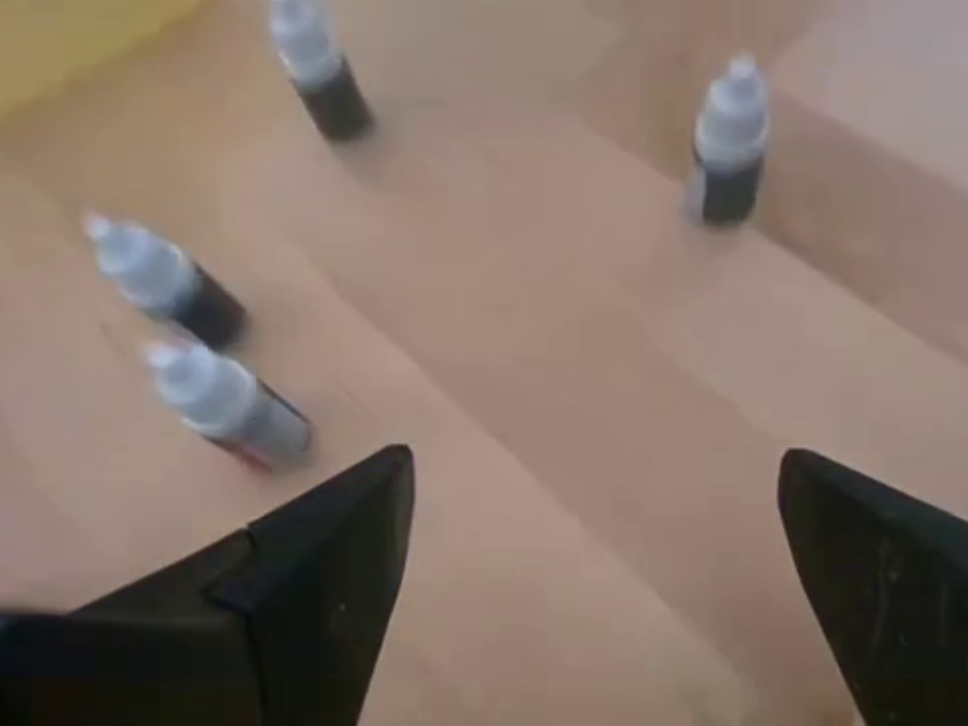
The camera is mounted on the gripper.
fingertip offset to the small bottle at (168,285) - 10.5 cm to the left, 1.6 cm up, 6.3 cm forward.
